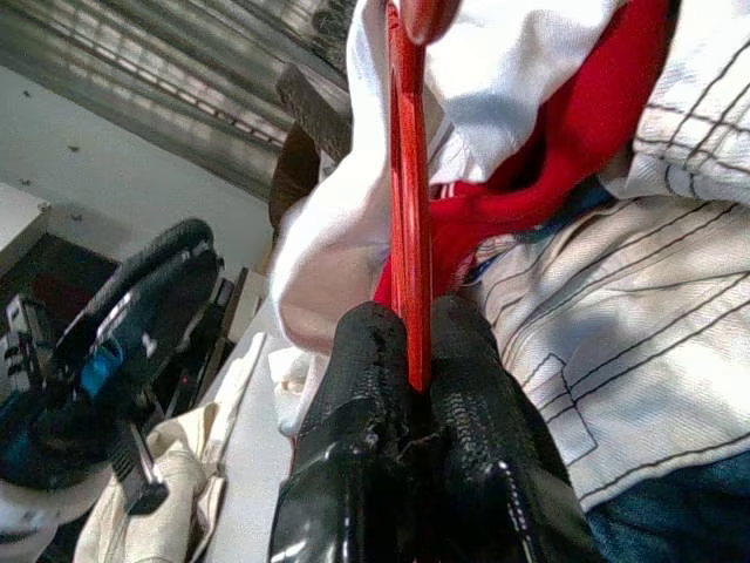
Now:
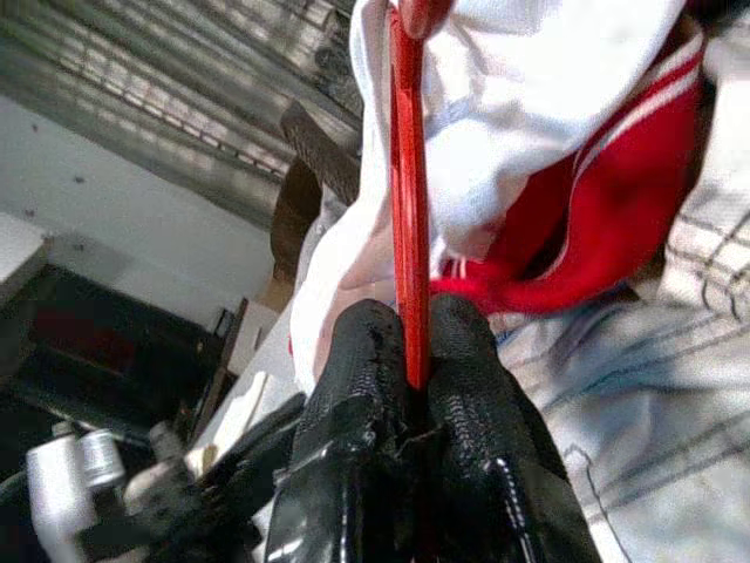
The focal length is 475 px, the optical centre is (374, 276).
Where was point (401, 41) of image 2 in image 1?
on the gripper
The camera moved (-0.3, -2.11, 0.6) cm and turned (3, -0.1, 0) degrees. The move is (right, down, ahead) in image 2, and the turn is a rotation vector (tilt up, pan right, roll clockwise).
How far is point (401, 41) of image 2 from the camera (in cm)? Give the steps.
Same point in image 1: it moves with the camera, so can't triangulate
Depth by eye ≈ 6.3 cm
